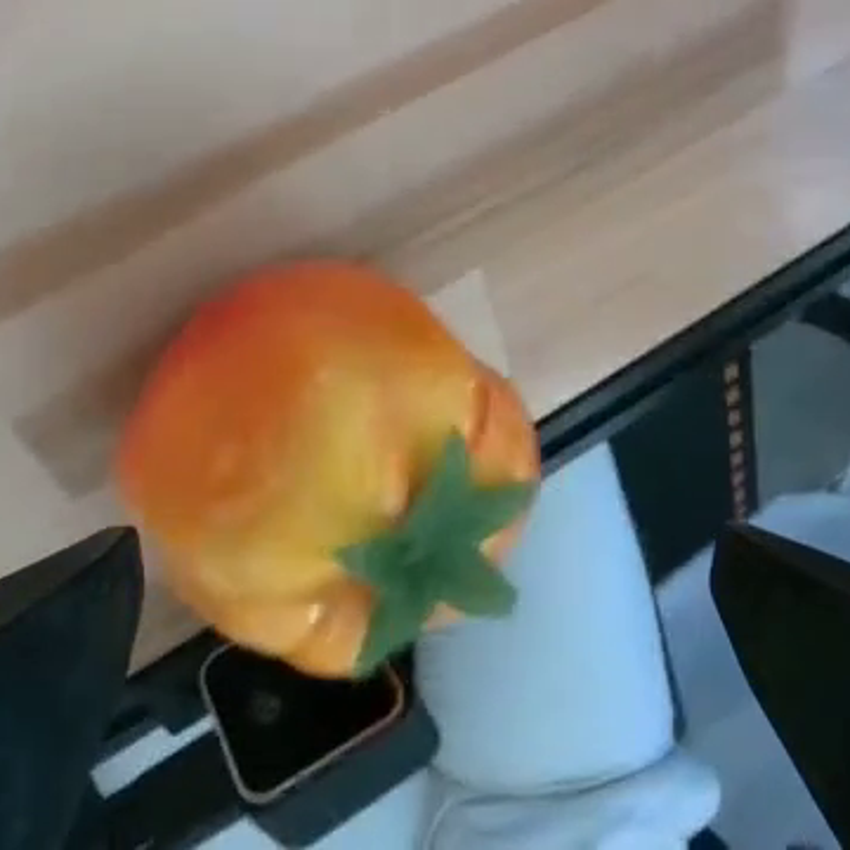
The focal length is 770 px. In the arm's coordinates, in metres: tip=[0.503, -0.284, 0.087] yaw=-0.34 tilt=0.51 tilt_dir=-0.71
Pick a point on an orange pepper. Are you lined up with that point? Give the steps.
Orange pepper: at (293, 461)
Where the gripper would land: (372, 503)
Gap right in the picture ≈ -0.011 m
Gap up in the picture ≈ 0.008 m
Picture right, in the arm's axes = (cos(yaw), sin(yaw)) = (cos(-0.34), sin(-0.34)) = (0.943, -0.333)
Picture up, in the arm's axes = (-sin(yaw), cos(yaw)) = (0.333, 0.943)
Move = gap right × picture right + gap up × picture up = -0.011 × (0.943, -0.333) + 0.008 × (0.333, 0.943) = (-0.008, 0.011) m
Target = tip + move = (0.503, -0.284) + (-0.008, 0.011) = (0.495, -0.273) m
Length of the move = √((-0.008)² + 0.011²) = 0.014 m
Lined up (within 0.02 m)? 0.014 < 0.02, so yes
